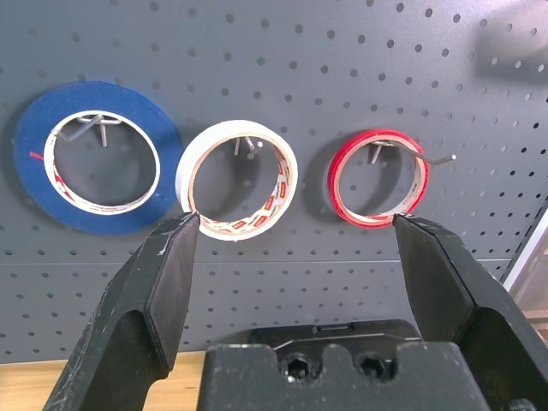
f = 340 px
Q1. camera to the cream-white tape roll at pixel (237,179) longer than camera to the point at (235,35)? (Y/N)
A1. Y.

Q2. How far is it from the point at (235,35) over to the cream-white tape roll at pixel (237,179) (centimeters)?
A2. About 11.1 centimeters.

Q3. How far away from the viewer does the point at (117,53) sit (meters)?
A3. About 0.233 meters.

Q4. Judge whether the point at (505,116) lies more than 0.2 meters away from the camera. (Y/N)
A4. Y.

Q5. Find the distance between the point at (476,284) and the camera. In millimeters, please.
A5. About 83 millimeters.

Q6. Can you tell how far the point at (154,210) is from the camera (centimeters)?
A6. About 27.5 centimeters.

